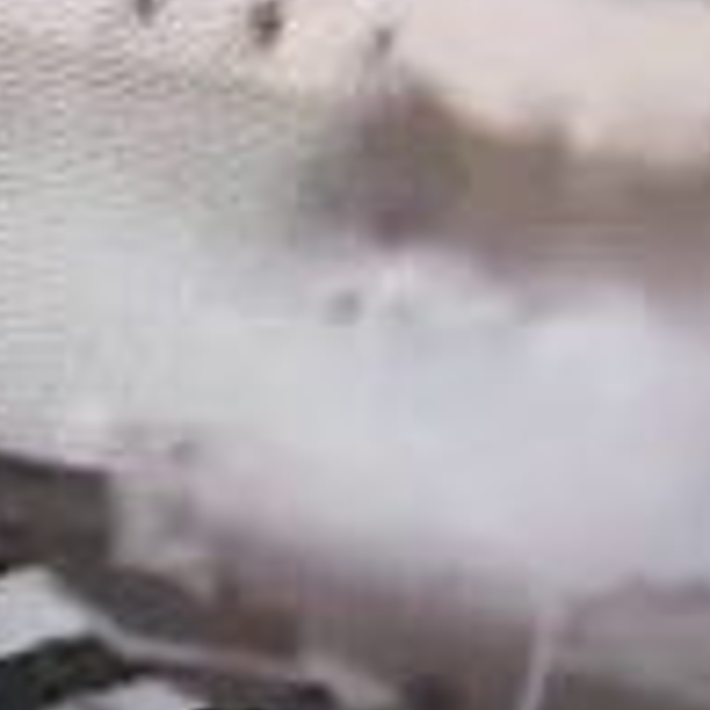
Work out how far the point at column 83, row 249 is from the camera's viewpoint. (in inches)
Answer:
approx. 12.5 in
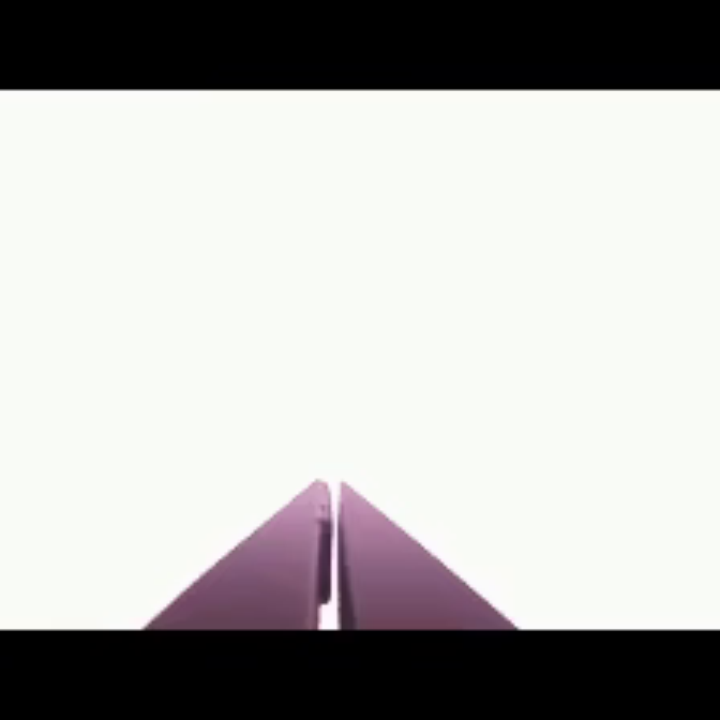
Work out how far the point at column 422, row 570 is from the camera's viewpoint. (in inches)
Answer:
approx. 4.6 in
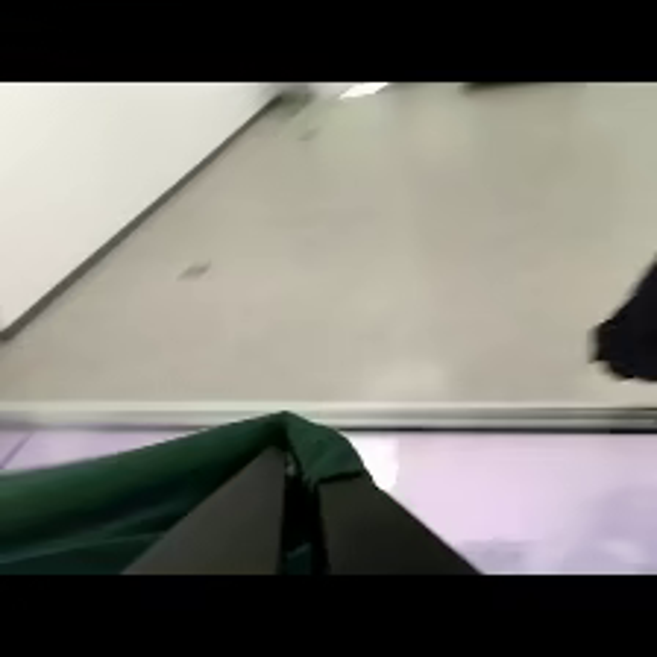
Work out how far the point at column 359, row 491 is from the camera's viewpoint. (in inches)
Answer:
approx. 5.1 in
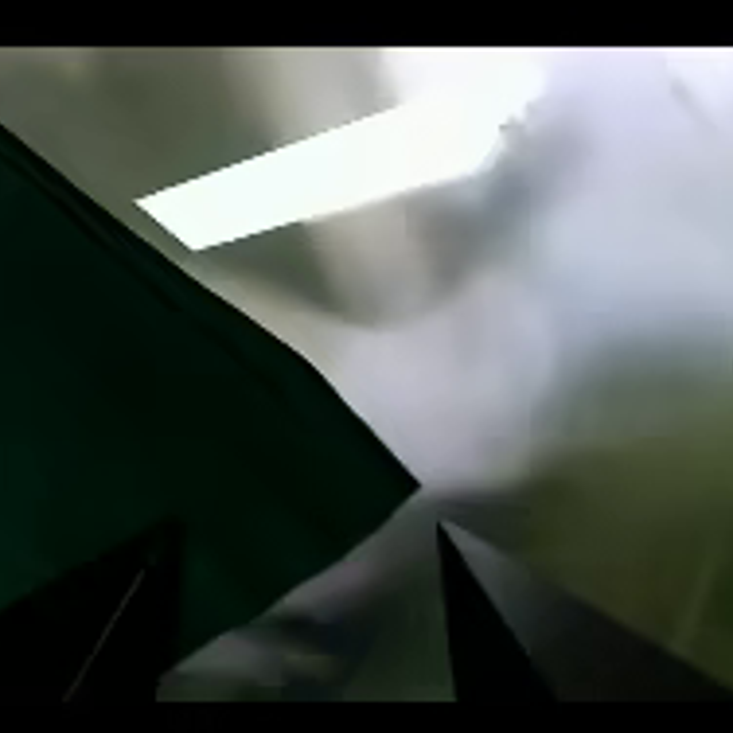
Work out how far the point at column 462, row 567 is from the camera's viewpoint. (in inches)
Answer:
approx. 5.7 in
